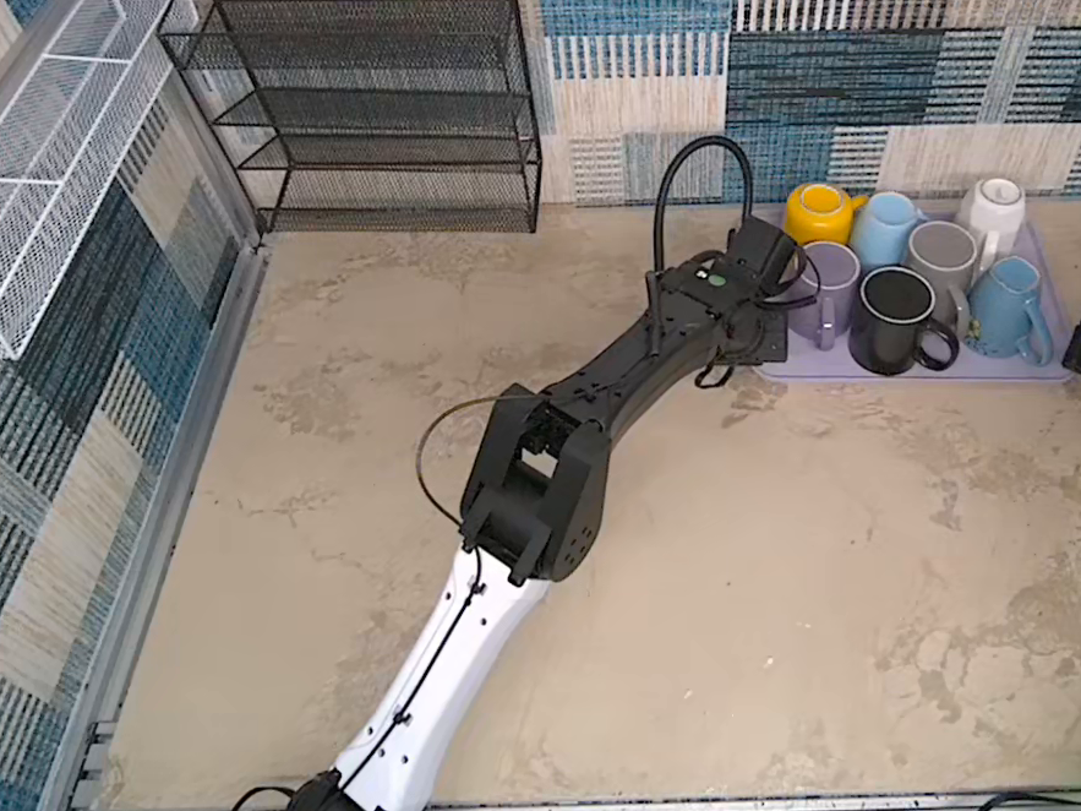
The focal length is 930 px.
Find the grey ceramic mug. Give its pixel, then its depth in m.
(948, 252), 1.030 m
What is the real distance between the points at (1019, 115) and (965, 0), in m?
0.198
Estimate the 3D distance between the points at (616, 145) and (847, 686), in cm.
69.5
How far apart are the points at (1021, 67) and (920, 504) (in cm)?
54.5
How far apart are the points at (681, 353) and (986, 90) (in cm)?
62.4
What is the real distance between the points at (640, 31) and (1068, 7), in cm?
48.7
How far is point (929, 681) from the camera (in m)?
0.855
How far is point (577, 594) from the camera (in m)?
0.908
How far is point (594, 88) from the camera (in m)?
1.131
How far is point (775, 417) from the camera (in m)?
1.035
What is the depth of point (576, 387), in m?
0.701
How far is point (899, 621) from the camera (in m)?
0.889
